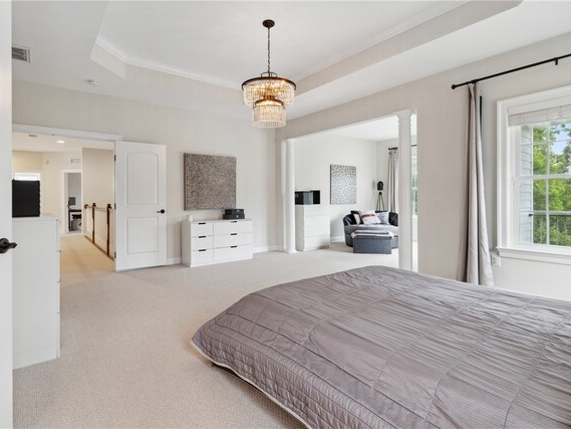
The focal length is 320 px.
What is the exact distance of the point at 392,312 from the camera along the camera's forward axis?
165 centimetres

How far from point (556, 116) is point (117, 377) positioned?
168 inches

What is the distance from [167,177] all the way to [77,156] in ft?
21.6

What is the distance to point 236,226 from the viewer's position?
594 centimetres

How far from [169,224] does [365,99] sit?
12.6ft

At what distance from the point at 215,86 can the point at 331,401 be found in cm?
492

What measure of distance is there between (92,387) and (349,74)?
4.08m

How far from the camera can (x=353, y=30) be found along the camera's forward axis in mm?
3579

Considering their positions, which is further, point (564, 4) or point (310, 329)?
point (564, 4)

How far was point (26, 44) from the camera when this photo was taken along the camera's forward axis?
329cm

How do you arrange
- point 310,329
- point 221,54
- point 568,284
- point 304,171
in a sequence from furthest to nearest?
point 304,171 > point 221,54 > point 568,284 > point 310,329

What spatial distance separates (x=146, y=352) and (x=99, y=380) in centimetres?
40

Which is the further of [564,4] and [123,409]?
[564,4]

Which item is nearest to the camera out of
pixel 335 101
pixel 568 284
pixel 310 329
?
pixel 310 329

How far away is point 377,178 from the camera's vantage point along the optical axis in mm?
9441

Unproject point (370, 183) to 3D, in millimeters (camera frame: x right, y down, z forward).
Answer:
(2489, -907, 9362)

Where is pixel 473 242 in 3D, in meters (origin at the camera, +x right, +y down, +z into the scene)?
(2.02, 0.30, 3.46)

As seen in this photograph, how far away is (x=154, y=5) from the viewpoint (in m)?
3.07

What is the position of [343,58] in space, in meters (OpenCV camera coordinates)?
(0.76, -2.01, 4.16)

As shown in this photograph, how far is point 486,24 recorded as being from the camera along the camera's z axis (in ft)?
9.53

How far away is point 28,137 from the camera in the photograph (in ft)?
24.1

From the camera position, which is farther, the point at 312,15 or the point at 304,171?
the point at 304,171

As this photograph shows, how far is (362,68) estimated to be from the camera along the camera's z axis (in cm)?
393
